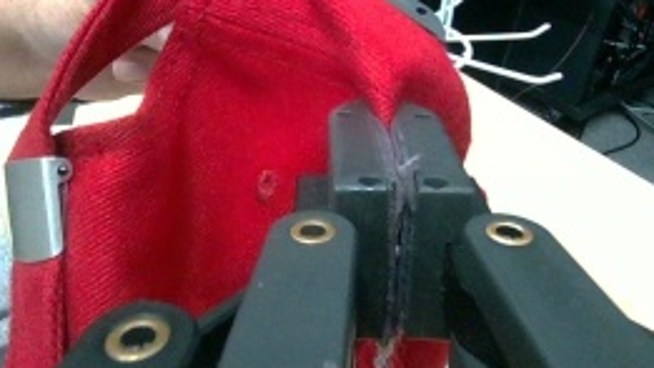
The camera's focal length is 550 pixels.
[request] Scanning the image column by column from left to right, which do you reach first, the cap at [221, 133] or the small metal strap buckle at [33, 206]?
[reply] the small metal strap buckle
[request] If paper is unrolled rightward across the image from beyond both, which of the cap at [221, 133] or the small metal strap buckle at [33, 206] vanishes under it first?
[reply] the small metal strap buckle
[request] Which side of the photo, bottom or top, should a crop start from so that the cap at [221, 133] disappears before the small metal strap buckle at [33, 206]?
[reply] top
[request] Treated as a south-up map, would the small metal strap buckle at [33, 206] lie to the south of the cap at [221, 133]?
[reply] no
